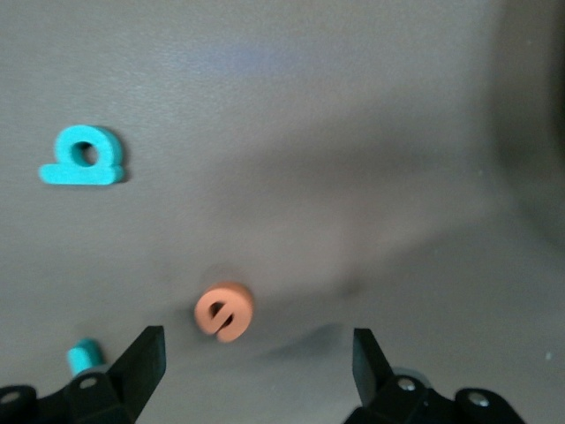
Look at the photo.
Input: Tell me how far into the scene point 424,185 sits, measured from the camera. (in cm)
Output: 14.7 cm or so.
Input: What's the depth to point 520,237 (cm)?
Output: It's roughly 15.0 cm from the lens.
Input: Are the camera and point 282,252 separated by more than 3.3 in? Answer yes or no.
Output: yes
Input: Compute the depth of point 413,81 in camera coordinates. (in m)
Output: It's 0.137 m away.
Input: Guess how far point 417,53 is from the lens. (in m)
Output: 0.135 m or so.
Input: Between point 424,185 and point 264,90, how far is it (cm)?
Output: It comes to 7.9 cm.
